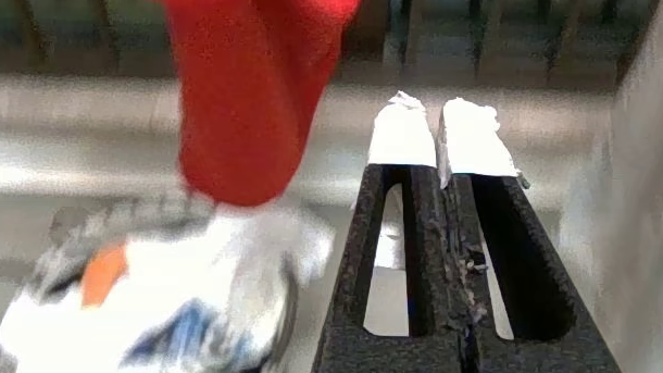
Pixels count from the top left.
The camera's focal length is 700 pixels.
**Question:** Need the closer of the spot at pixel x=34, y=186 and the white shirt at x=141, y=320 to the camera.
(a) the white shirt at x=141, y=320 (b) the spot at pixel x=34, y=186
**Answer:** a

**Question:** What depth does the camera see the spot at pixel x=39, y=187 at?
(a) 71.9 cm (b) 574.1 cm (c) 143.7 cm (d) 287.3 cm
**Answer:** c

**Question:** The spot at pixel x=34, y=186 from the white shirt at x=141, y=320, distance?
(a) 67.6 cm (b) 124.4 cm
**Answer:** a

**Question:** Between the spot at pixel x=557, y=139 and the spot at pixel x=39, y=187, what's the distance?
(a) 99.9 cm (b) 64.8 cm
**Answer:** a

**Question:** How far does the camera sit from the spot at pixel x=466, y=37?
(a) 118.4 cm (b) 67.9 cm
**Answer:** a

